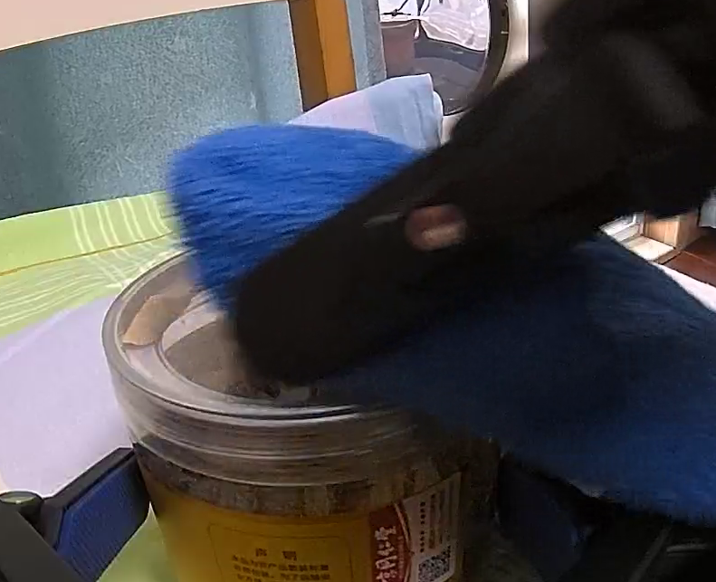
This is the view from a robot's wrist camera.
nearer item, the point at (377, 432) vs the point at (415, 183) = point at (415, 183)
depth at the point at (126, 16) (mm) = 392
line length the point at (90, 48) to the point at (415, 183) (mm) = 490
